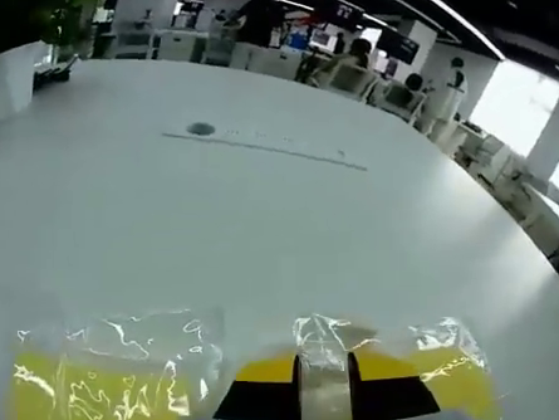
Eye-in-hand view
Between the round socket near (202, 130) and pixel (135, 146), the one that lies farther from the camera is the round socket near (202, 130).
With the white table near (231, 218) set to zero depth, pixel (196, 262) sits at -0.046 meters.
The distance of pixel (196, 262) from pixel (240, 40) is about 2.733 meters.
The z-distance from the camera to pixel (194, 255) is 0.182 meters.
